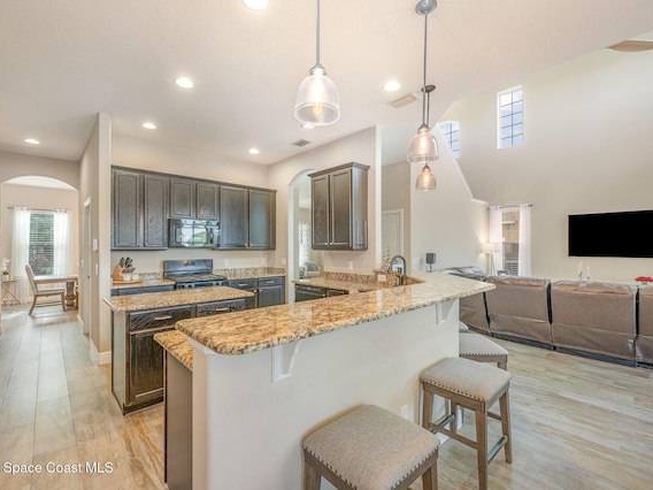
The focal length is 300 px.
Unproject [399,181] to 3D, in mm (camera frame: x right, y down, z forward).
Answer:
(1543, -1354, 6423)

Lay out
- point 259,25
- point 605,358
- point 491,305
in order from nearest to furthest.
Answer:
point 259,25 → point 605,358 → point 491,305

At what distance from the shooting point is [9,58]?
2.50 metres

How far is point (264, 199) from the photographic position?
562 centimetres

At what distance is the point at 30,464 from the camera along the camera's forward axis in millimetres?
2002

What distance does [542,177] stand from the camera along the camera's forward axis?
7.63 meters

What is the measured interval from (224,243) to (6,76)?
10.00 ft

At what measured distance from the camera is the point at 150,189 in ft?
14.0

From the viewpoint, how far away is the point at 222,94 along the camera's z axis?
315 centimetres

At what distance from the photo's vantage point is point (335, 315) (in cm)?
135

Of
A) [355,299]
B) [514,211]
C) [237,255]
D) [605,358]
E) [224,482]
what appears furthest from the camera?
[514,211]

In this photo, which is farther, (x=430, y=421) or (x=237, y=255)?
(x=237, y=255)

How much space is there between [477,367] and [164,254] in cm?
454

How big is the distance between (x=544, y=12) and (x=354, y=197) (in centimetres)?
247

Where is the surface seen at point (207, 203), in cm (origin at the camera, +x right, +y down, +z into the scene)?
(-193, -68, 488)

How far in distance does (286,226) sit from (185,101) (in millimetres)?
2667

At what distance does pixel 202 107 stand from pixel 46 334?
14.8 ft

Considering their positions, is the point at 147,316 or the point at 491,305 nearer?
the point at 147,316

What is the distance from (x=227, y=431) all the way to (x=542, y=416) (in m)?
2.65

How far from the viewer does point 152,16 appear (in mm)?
2048

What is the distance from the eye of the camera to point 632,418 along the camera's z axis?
98.2 inches

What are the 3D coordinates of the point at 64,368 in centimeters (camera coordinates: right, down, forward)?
(-305, 144, 350)
